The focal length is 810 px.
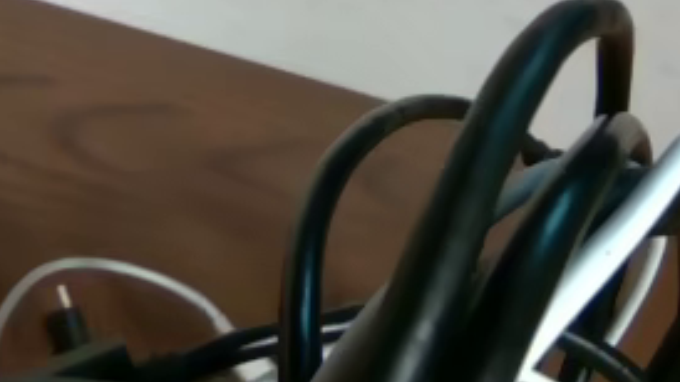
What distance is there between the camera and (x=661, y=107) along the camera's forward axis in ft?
2.622

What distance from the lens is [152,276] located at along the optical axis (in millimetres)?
448

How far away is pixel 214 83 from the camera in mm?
571

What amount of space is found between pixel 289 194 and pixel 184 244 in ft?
0.333

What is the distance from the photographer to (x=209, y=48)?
58.7cm

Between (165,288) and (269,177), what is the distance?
0.130 meters

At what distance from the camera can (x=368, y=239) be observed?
0.579 metres

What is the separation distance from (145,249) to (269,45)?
208 mm

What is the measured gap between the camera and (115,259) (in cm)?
44.2

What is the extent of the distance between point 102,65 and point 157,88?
4.0 centimetres

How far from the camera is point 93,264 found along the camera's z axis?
429mm

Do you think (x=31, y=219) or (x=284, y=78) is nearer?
(x=31, y=219)

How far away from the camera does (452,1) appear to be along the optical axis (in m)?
0.604

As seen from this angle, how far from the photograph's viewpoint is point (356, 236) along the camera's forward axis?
57.3 cm

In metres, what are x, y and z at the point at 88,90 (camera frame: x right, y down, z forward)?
(-0.159, -0.063, 0.496)

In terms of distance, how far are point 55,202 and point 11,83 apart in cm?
8.2

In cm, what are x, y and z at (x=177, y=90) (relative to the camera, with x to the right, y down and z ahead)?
(-11.2, -6.9, 54.5)

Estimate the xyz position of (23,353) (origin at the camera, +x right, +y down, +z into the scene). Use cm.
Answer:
(-15.2, 7.7, 38.1)

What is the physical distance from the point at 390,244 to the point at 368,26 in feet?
0.538
